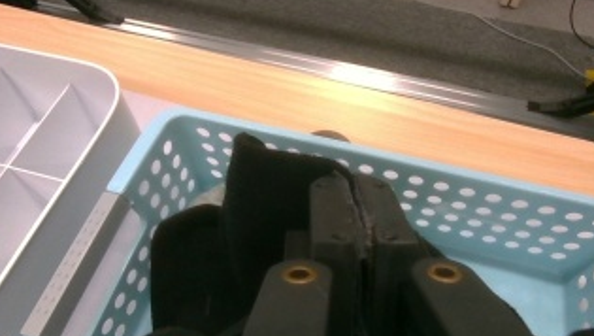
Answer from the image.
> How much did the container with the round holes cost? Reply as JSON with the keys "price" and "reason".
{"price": null, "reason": "The photo doesn't show what it cost."}
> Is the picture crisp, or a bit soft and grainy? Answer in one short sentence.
The picture is a bit soft and grainy.
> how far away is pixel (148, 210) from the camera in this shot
~0.251 m
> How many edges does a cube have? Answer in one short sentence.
A cube has twelve edges.
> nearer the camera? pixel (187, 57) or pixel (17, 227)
Pixel (17, 227)
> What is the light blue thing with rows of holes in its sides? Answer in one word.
Basket
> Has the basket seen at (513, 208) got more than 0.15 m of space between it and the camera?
Yes
